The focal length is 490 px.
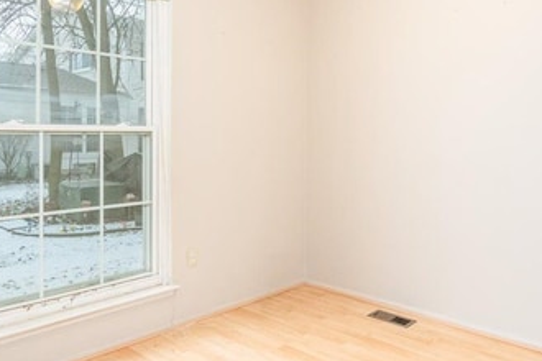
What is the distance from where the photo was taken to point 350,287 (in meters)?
3.84

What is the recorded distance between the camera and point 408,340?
2990 mm

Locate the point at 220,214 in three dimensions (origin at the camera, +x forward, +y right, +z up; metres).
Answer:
(3.52, -0.34, -0.22)

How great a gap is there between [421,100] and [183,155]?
166cm

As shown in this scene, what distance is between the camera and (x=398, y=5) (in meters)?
3.34

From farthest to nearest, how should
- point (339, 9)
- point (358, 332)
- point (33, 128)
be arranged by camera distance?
point (339, 9)
point (358, 332)
point (33, 128)

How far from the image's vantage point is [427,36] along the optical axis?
3.19m

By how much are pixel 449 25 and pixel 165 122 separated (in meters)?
1.96

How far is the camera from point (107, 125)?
2.95 meters

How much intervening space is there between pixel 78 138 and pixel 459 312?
8.48ft

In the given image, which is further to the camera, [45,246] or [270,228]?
[270,228]

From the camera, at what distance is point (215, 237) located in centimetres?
350

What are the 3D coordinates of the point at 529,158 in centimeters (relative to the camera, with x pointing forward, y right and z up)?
(276, 154, 13)

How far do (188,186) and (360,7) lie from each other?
6.07ft

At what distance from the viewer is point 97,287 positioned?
2994mm

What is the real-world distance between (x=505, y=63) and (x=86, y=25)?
8.15 ft

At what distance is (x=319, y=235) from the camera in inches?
160

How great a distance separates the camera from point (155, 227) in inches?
126

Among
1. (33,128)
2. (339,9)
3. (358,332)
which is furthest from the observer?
(339,9)

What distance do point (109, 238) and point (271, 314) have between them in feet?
3.98

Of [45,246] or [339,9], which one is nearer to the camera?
[45,246]

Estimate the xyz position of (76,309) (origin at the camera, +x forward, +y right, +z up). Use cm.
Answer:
(286, -105, -69)

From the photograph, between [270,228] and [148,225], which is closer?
[148,225]
